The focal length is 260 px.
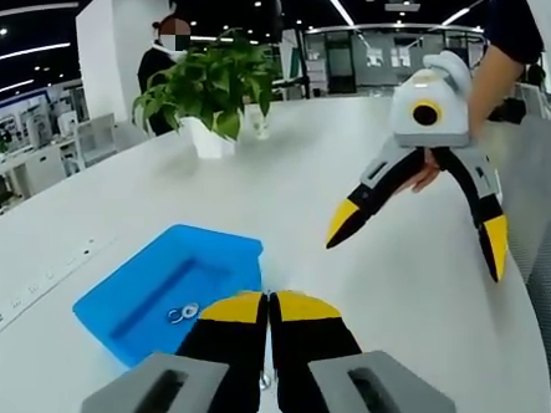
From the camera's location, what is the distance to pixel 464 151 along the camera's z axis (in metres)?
0.193

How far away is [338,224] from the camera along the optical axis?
9.58 inches

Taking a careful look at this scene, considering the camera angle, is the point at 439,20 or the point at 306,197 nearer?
the point at 306,197

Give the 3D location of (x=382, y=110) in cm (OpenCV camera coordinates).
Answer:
(51.0, -44.0, 110.5)

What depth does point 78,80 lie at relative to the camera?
13.222 feet

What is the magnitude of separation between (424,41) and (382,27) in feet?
3.370

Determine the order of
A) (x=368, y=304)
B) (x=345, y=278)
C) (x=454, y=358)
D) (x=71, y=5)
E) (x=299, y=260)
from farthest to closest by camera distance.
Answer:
(x=71, y=5) → (x=299, y=260) → (x=345, y=278) → (x=368, y=304) → (x=454, y=358)

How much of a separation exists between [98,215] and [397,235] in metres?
0.540

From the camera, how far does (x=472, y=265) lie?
0.765 feet

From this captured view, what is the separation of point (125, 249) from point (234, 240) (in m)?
0.204

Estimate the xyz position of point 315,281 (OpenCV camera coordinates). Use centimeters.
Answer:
(4.2, 8.0, 26.9)

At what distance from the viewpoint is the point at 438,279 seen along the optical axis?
233mm

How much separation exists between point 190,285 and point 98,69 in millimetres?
3450

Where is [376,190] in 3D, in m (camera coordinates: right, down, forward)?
(0.096, -0.013, 0.239)

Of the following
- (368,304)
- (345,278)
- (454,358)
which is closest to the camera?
(454,358)

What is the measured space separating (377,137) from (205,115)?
0.479 metres

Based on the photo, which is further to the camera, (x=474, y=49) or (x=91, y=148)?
(x=474, y=49)

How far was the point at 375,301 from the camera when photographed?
0.757 feet

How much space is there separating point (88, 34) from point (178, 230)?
371.5 cm

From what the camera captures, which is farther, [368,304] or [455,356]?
[368,304]

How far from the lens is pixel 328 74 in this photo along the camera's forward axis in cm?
516.8

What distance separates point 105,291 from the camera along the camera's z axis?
21.0cm

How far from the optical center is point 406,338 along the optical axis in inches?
7.28
